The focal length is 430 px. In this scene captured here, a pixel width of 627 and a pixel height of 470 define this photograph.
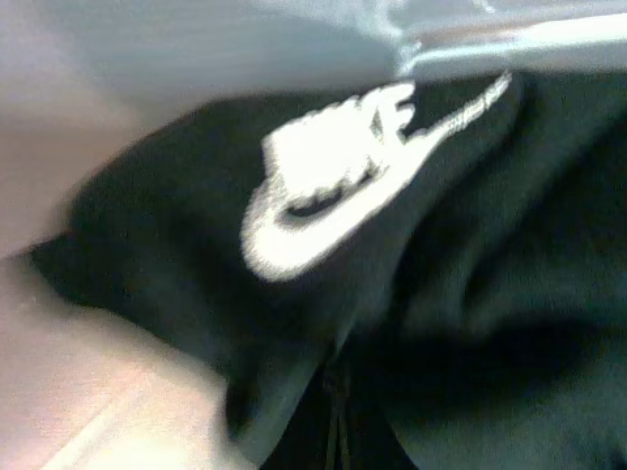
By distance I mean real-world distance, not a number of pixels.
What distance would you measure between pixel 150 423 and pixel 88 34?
166 millimetres

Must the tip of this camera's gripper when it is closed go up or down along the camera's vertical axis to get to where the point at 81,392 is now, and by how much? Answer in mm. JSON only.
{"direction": "down", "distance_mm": 37}

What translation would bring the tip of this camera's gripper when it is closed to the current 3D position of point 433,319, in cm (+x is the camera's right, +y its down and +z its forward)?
(3.1, -0.8, 3.5)

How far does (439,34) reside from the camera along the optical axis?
0.150m

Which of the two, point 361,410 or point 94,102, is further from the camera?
point 94,102

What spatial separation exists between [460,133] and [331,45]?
2.32 inches

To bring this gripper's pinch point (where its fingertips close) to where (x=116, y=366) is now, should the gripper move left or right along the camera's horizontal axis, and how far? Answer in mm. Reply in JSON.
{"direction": "left", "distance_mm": 92}

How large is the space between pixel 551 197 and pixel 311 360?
95 millimetres

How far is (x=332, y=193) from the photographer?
5.47 inches

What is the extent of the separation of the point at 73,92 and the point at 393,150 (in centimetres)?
13.3

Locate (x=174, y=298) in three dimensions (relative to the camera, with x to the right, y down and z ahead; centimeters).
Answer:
(-4.5, 2.0, 14.0)

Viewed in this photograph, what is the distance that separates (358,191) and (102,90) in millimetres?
114

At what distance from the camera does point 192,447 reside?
0.192 m

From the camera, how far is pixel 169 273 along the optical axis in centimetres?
14.1

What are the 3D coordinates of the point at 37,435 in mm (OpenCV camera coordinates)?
(-128, 93, 205)

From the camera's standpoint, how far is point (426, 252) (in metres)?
0.136

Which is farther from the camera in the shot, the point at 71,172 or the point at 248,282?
the point at 71,172

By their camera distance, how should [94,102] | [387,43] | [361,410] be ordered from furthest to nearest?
[94,102]
[387,43]
[361,410]

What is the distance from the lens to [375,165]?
0.456 ft

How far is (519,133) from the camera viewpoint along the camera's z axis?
0.459 ft

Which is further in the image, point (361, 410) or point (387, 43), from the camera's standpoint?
point (387, 43)

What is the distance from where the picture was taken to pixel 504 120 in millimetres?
140

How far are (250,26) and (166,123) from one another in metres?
0.050

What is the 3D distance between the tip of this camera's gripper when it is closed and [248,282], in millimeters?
54

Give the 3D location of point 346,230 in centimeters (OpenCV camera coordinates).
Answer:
(1.1, -0.1, 13.7)

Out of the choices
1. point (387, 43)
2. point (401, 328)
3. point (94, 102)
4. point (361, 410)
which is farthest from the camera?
point (94, 102)

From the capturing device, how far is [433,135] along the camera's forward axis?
0.140 metres
